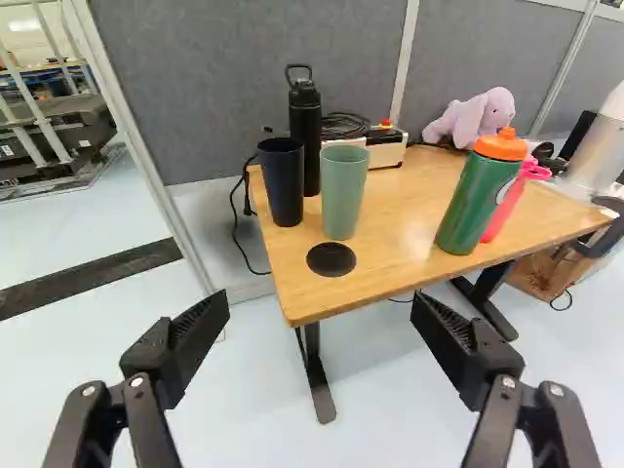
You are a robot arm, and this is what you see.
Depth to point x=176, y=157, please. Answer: 73.3 cm
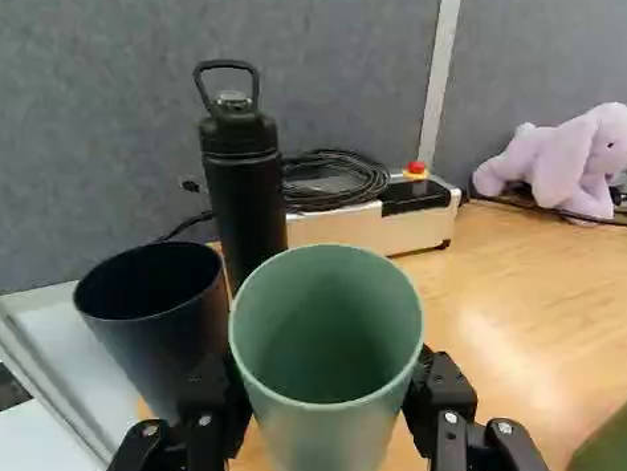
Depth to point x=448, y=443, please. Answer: 10.0 cm
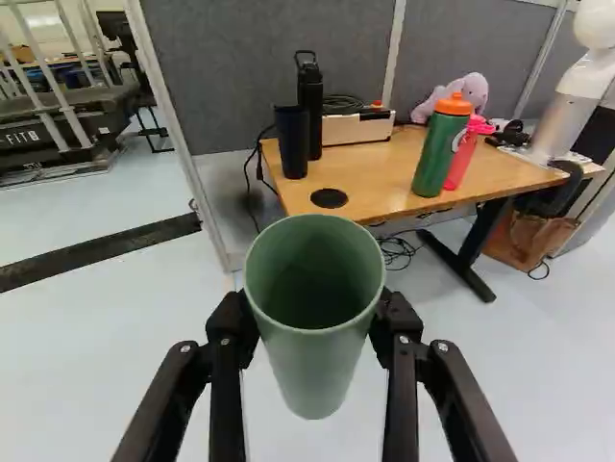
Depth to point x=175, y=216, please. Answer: 173.7 cm
